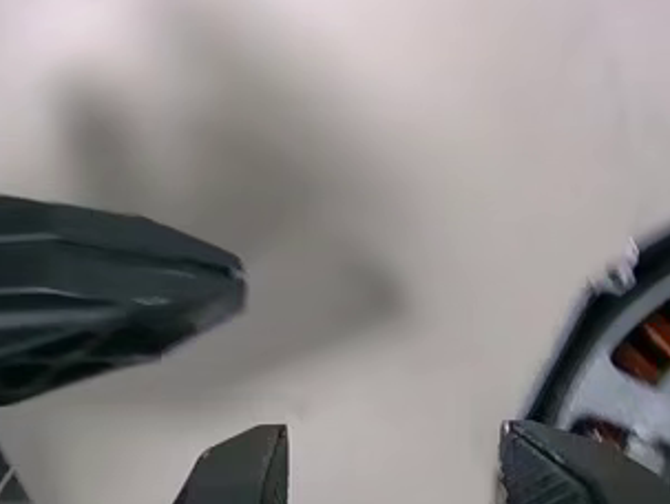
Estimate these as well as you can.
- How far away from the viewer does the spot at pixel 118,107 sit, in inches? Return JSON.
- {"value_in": 7.9}
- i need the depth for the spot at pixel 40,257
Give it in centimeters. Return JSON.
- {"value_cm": 12.0}
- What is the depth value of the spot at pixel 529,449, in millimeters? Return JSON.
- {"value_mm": 88}
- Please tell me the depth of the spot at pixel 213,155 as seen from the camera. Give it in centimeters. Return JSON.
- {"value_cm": 18.8}
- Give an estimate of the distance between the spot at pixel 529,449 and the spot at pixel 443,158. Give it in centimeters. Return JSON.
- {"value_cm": 9.0}
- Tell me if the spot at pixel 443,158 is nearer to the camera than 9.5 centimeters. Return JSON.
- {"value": false}
